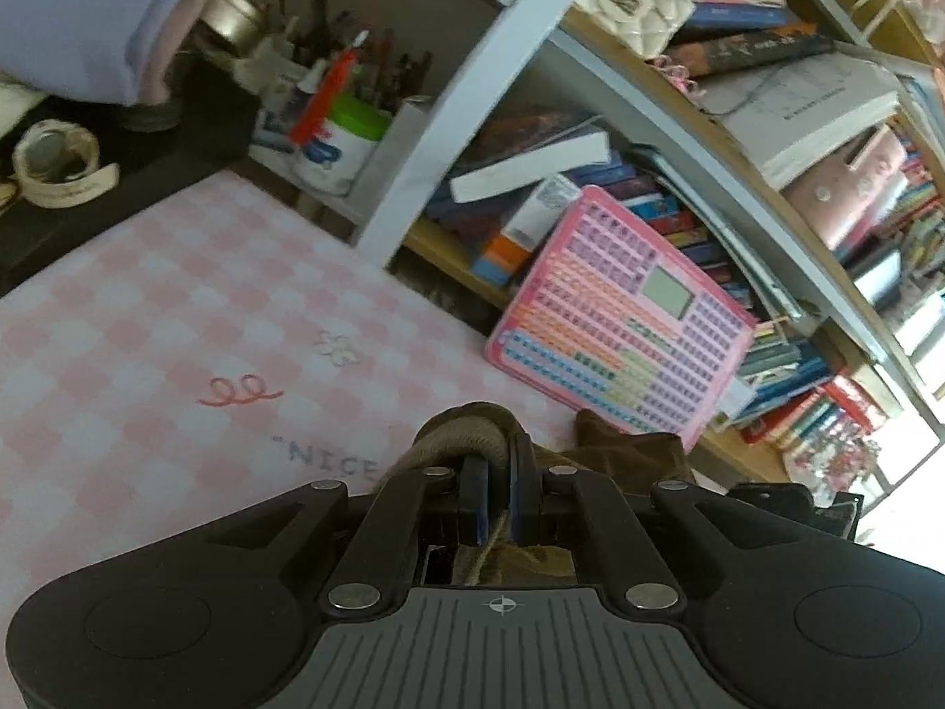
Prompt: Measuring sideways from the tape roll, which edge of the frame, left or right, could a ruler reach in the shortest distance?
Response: left

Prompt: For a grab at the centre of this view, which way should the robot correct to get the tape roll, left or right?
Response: left

